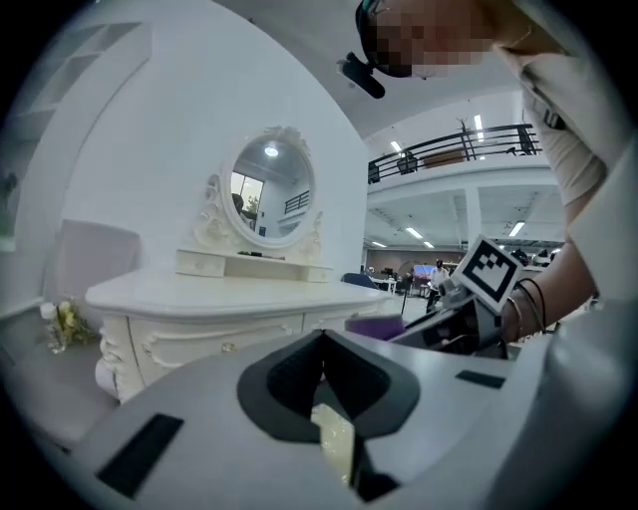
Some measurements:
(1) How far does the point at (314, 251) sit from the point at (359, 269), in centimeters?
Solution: 50.5 centimeters
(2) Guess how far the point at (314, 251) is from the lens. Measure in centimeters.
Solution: 87.0 centimeters
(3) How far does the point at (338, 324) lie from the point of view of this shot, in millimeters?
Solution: 468 millimeters
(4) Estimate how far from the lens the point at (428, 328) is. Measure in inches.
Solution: 5.3 inches
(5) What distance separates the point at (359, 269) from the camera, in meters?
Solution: 1.201 meters
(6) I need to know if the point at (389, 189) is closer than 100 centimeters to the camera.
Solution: no
